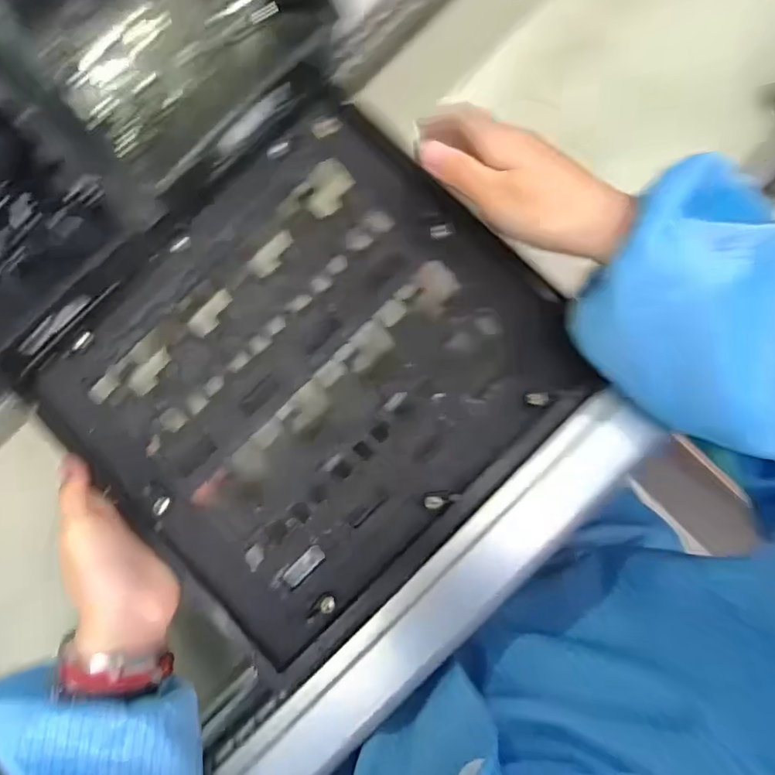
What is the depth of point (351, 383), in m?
0.326
